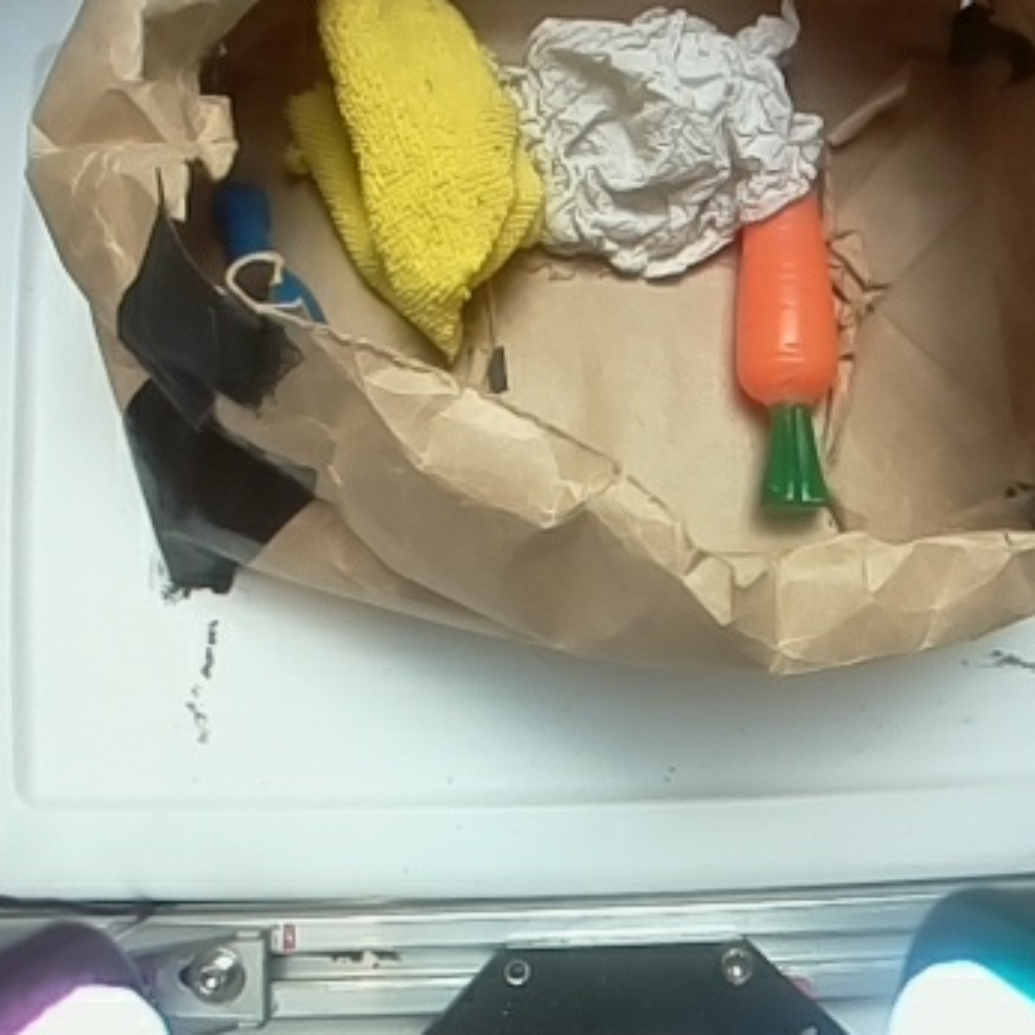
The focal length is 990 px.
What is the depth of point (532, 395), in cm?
29.2
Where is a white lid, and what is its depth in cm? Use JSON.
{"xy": [577, 744], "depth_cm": 27.7}
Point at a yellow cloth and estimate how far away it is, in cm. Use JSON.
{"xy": [413, 150], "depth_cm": 25.1}
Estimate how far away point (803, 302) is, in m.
0.273
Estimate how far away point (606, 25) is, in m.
0.261
